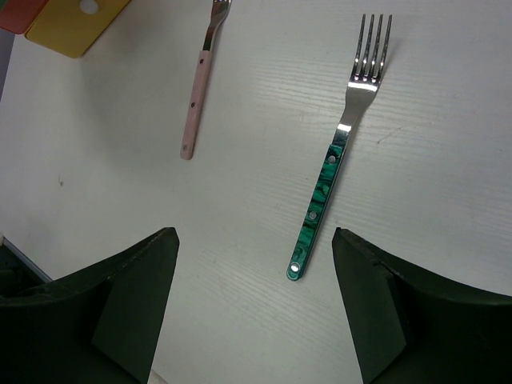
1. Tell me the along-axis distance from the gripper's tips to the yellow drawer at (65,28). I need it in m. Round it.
0.35 meters ahead.
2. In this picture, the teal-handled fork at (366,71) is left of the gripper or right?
I'm going with right.
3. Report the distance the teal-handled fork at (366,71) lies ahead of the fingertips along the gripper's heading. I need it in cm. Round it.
15 centimeters.
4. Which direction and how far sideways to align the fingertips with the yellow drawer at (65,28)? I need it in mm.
Approximately 254 millimeters to the left.
